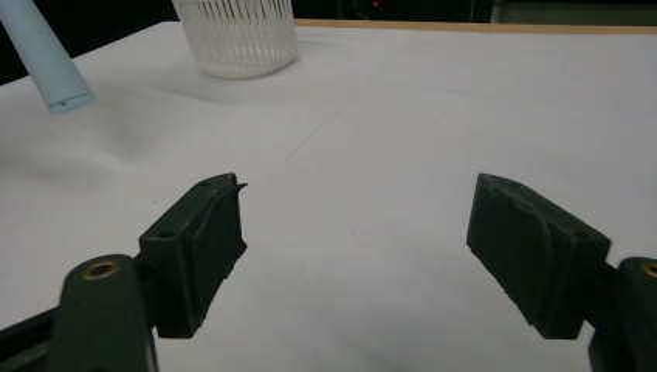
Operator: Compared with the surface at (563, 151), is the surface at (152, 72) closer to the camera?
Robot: no
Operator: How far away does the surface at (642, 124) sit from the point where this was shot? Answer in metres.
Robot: 0.222
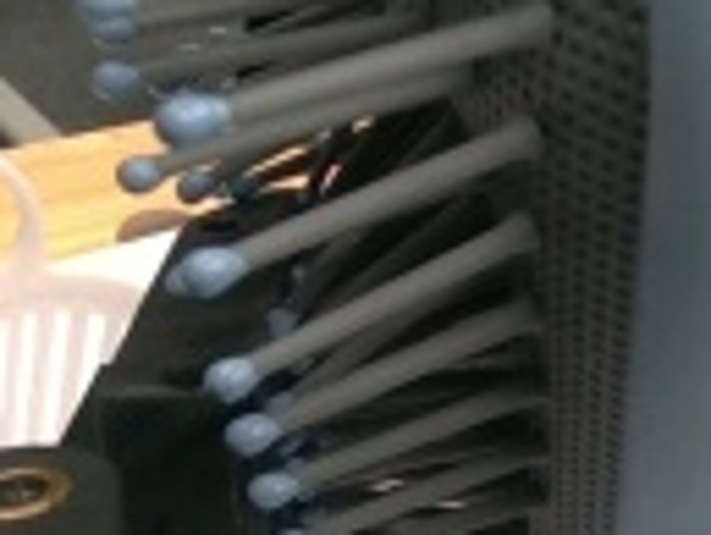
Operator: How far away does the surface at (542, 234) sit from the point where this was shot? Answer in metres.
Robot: 0.078
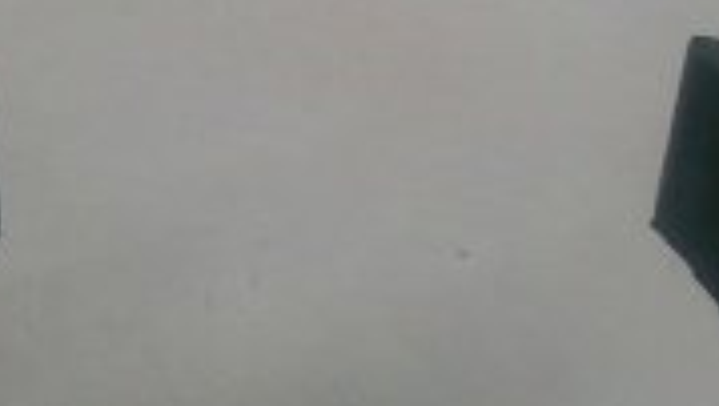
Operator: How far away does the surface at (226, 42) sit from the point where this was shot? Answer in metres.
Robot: 0.211
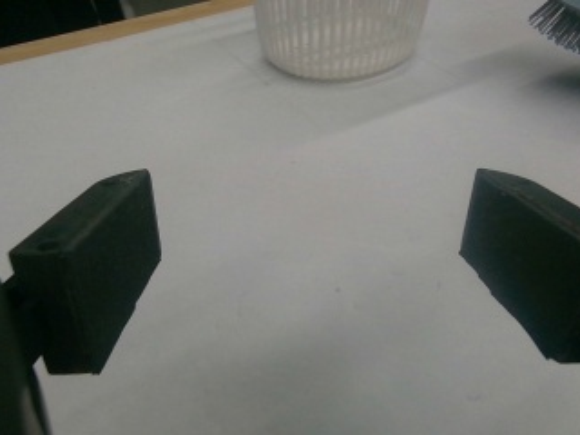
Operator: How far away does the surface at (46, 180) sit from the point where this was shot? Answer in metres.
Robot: 0.219
